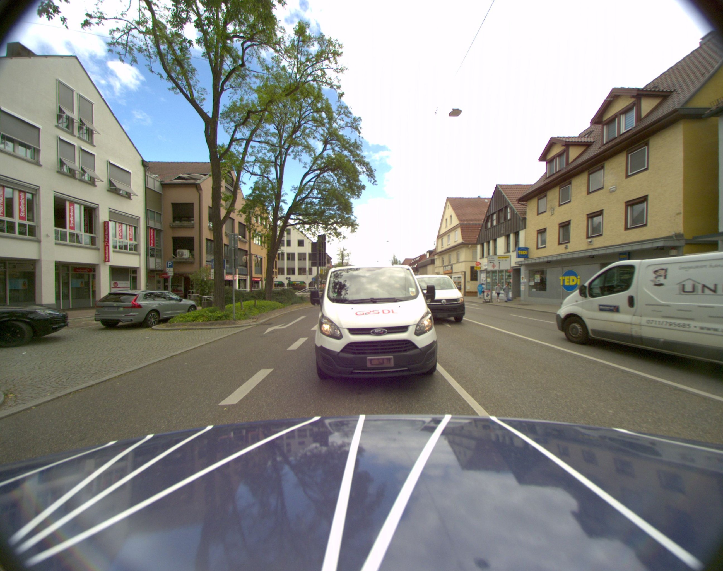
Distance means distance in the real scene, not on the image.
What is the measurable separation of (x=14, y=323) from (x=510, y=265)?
26.0 m

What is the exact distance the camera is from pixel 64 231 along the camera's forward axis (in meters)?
15.3

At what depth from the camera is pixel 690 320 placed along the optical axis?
13.0 ft

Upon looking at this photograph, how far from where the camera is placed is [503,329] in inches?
349

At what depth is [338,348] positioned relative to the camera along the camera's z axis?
337cm

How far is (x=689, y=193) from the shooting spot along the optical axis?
35.8 ft

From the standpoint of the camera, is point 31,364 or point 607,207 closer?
point 31,364

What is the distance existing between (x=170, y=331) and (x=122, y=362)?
4.33 metres

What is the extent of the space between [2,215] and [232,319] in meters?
13.2

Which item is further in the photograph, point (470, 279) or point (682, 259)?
point (470, 279)

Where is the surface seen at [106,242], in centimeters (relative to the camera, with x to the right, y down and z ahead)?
(-1755, -310, 1738)

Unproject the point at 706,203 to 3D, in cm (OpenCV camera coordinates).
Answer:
(1477, -366, 1092)

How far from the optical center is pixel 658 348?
437cm

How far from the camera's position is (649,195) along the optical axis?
12.2m

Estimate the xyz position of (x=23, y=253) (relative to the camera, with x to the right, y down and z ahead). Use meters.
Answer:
(-17.86, -1.82, 13.34)

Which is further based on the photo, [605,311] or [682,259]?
[682,259]

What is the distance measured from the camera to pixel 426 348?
11.7 feet

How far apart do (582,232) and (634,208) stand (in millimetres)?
2964

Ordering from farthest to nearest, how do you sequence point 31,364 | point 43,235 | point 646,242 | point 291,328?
point 43,235 > point 646,242 > point 291,328 > point 31,364

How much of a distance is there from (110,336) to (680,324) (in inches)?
625

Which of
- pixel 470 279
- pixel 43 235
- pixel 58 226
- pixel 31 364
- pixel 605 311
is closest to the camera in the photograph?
pixel 605 311

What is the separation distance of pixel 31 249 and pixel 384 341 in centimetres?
2101

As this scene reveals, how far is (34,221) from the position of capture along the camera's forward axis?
1391 centimetres
